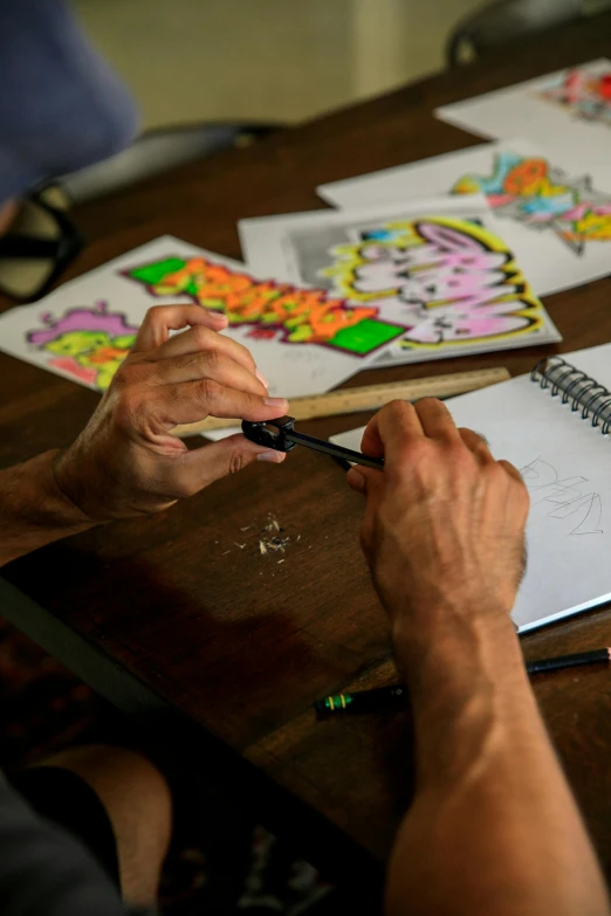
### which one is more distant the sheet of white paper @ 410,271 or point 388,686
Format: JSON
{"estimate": "sheet of white paper @ 410,271"}

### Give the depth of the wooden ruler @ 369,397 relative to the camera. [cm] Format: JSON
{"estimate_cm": 115.9}

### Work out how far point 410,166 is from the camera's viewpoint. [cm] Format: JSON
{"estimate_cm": 150.3}

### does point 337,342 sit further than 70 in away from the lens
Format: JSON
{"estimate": false}

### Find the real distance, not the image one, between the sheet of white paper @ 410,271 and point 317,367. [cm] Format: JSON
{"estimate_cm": 15.4}

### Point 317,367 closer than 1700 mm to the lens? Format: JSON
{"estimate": true}

